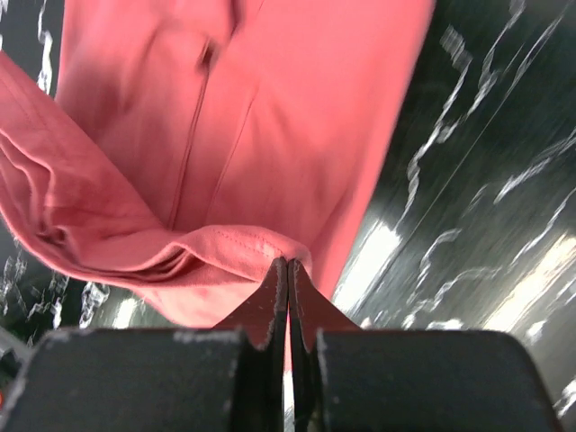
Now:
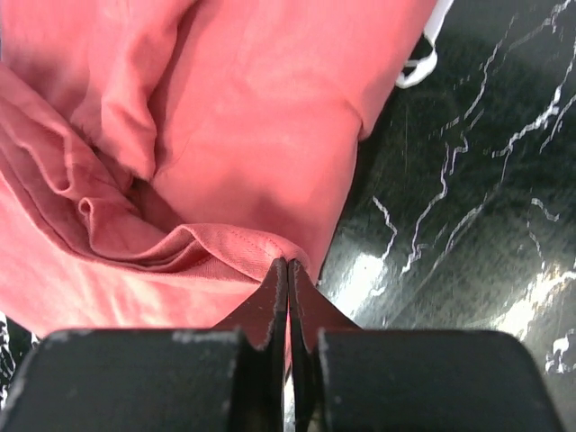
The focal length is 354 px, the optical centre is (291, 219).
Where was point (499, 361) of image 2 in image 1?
on the gripper
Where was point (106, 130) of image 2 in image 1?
out of view
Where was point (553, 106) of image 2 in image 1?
out of view
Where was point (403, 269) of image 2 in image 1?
[471, 109]
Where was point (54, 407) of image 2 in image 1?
on the gripper
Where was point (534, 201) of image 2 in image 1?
out of view
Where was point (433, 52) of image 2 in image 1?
out of view
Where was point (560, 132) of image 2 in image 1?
out of view
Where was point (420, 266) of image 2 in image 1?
[488, 103]
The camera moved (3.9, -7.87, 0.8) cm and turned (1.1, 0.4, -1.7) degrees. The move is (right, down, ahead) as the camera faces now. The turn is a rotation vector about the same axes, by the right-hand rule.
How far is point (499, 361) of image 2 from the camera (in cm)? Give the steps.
Match in image 1: it moves with the camera, so can't triangulate
Depth ~ 3.2 cm
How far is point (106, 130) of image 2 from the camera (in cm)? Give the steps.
Match in image 1: out of view, so can't triangulate
Depth ~ 18.3 cm
